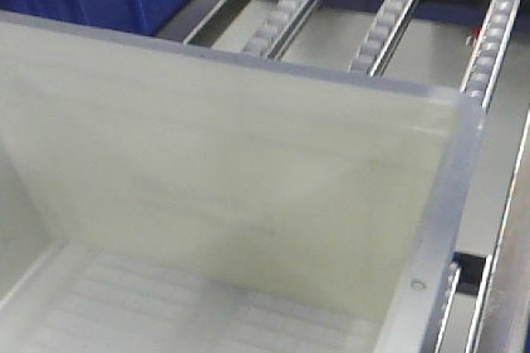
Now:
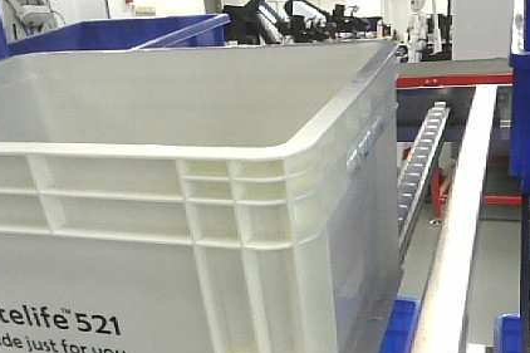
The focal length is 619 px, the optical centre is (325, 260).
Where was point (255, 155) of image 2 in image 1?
out of view
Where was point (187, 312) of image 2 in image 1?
out of view
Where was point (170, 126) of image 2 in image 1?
[148, 138]
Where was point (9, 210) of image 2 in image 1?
out of view
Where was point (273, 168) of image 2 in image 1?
out of view
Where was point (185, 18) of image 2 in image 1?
out of view
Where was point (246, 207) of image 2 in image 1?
out of view
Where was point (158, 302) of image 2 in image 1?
out of view
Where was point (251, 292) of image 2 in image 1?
out of view
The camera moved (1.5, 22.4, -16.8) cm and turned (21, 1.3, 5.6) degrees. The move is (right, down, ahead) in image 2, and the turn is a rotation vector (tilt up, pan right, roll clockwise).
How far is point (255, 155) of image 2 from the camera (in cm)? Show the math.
In image 1: out of view, so can't triangulate
Depth by eye ≈ 29.9 cm
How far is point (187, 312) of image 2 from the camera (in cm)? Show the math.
In image 1: out of view, so can't triangulate
Depth by eye ≈ 36.6 cm
